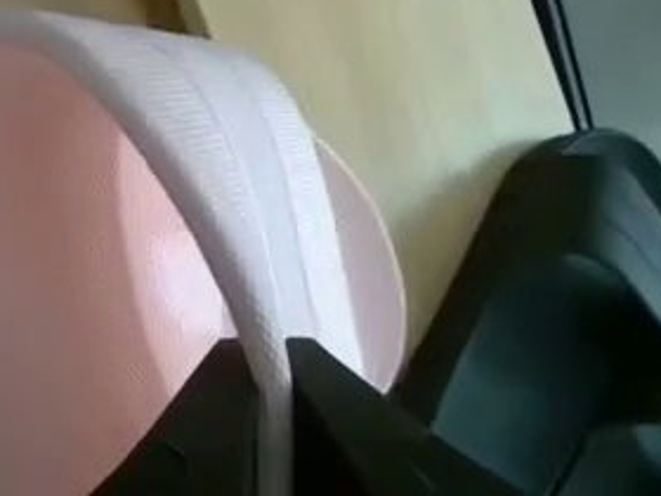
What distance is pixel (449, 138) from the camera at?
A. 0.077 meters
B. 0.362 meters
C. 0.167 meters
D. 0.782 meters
B. 0.362 meters

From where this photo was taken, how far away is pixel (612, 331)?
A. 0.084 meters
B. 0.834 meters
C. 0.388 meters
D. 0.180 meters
C. 0.388 meters

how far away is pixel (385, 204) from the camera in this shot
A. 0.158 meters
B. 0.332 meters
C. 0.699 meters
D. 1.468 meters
B. 0.332 meters

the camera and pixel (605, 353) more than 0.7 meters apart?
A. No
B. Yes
A. No

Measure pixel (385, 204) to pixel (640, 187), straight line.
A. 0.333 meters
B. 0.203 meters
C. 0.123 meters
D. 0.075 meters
C. 0.123 meters

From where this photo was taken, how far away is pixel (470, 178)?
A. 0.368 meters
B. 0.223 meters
A. 0.368 meters

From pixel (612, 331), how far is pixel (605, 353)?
0.016 meters

